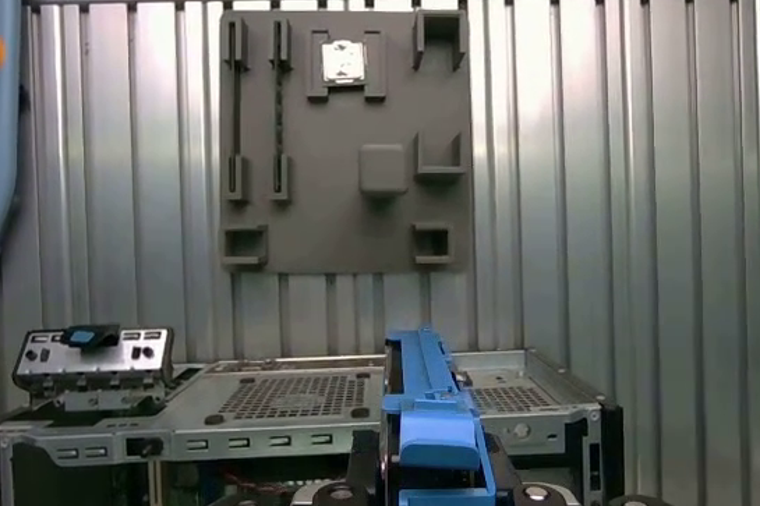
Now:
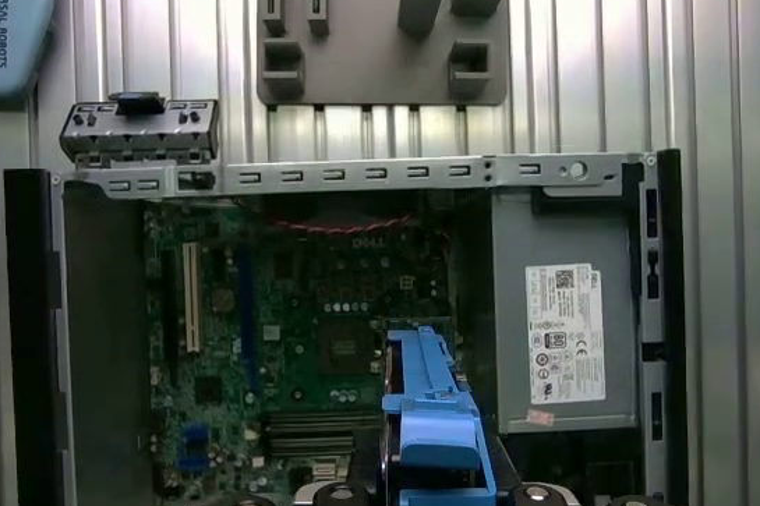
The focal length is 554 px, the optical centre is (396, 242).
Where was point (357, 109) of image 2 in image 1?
[321, 277]
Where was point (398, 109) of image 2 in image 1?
[362, 277]
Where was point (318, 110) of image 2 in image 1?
[282, 278]
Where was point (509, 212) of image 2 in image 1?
hidden
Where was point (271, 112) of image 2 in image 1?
[235, 278]
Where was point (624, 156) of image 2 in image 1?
[567, 415]
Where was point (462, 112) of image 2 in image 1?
[425, 277]
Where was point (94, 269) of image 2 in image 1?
[50, 495]
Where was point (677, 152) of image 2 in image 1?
[619, 410]
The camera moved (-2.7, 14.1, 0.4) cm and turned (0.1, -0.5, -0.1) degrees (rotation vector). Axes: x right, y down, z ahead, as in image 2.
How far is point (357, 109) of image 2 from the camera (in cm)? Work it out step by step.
In image 1: (321, 277)
Lens distortion: small
Without the rotation = (321, 277) rotated by (-0.1, 0.5, 0.1) degrees = (326, 278)
Shift in y = 278 − 109 = 169 px
Pixels from centre = 278 − 242 = 36 px
Depth = (focal length × move down − pixels from centre × move ahead) / shift = (554 × 14.1 − 36 × 0.4) / 169 = (7811.4 − 14.4) / 169 = 7797 / 169 = 46.1 cm
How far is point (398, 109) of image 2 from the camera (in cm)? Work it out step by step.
In image 1: (362, 277)
Lens distortion: small
Without the rotation = (362, 277) rotated by (-0.1, 0.5, 0.1) degrees = (367, 278)
Shift in y = 278 − 109 = 169 px
Pixels from centre = 278 − 242 = 36 px
Depth = (focal length × move down − pixels from centre × move ahead) / shift = (554 × 14.1 − 36 × 0.4) / 169 = (7811.4 − 14.4) / 169 = 7797 / 169 = 46.1 cm
